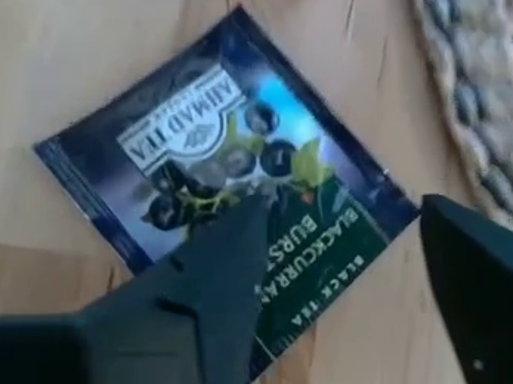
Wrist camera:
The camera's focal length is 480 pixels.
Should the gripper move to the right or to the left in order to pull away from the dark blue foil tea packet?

Right

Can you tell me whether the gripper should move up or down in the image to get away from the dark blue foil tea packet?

Down

